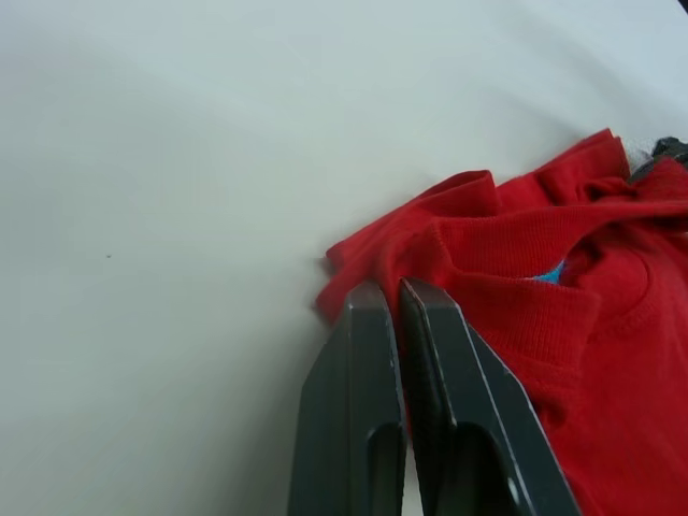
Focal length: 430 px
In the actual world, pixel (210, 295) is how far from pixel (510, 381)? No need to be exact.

3 inches.

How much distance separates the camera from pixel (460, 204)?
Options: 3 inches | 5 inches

5 inches

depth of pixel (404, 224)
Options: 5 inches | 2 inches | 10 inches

5 inches

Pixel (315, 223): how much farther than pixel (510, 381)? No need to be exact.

2 inches.

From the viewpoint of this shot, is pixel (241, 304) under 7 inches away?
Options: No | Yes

Yes

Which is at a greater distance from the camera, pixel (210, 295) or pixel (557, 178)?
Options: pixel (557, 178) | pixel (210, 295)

pixel (557, 178)

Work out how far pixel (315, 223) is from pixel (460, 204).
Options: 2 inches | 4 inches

2 inches

